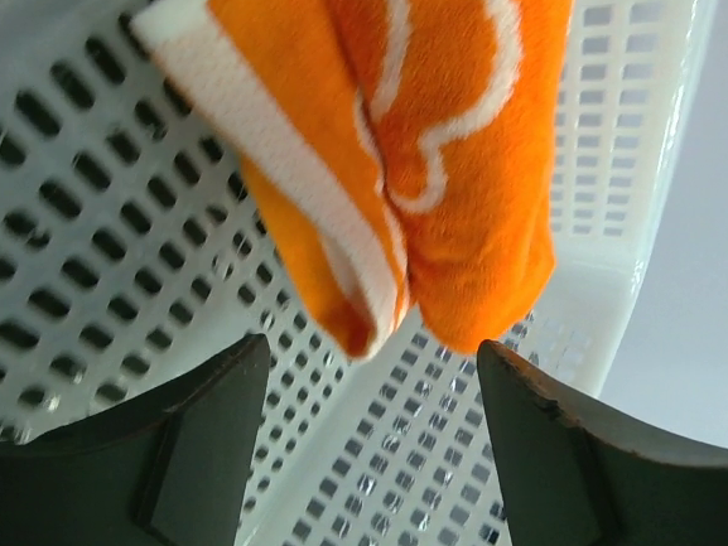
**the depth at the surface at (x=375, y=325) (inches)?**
6.8 in

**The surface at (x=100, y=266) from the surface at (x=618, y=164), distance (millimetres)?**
191 mm

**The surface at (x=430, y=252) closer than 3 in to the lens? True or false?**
False

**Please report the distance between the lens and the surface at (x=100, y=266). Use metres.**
0.122 m

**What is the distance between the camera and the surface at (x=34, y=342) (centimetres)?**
11.5 cm

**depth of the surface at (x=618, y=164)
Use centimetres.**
19.8 cm

